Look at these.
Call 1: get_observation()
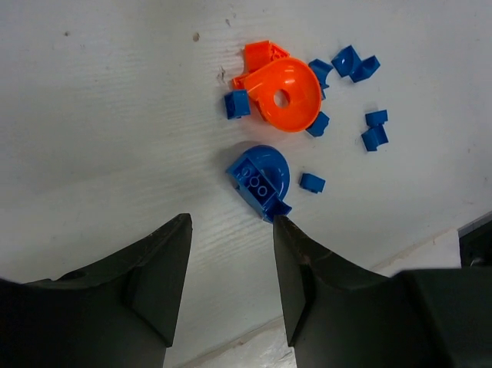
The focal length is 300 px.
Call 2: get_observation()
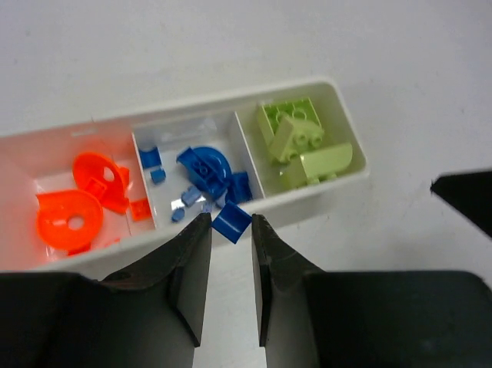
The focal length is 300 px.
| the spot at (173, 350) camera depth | 74 millimeters |
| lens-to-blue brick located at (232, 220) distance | 151 millimeters |
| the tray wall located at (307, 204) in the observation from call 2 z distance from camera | 292 millimeters |
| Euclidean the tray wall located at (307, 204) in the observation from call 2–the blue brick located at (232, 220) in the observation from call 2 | 155 millimeters |
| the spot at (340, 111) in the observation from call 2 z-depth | 257 millimeters |
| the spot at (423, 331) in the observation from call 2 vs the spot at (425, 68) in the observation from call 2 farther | The spot at (425, 68) in the observation from call 2 |
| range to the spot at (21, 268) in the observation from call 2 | 196 millimeters |
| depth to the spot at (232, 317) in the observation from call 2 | 250 millimeters |
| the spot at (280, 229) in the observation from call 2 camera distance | 279 millimeters |
